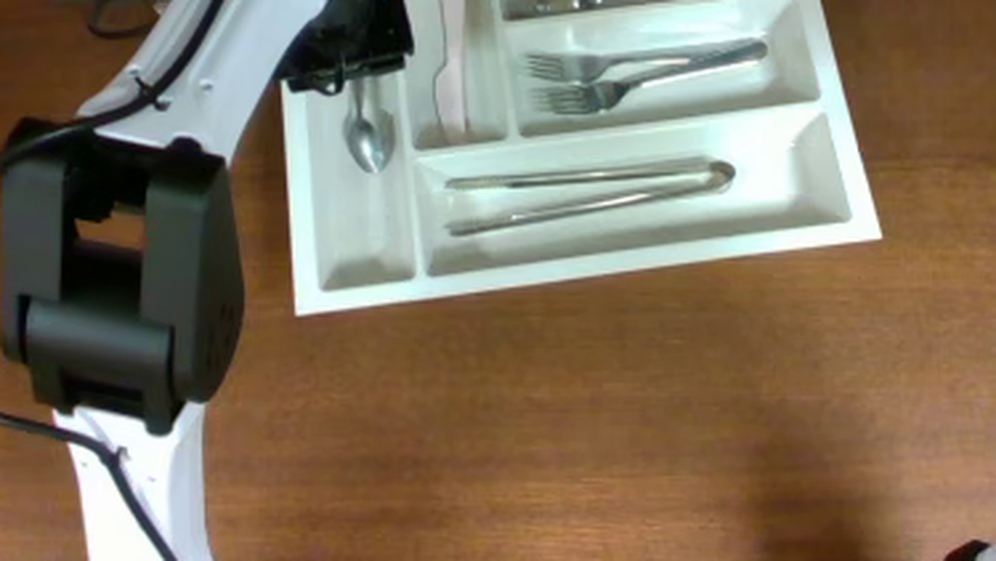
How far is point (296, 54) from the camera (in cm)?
82.2
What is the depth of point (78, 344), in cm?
52.7
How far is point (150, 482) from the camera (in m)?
0.578
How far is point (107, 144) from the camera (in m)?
0.517
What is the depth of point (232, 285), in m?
0.552
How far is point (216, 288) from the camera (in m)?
0.529
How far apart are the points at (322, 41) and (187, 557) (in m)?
0.321
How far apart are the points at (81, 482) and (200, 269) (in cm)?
16.1
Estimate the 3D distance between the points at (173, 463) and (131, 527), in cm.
4.4
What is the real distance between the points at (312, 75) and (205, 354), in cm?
32.1
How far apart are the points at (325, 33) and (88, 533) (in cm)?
32.6
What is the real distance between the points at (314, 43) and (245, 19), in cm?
21.5
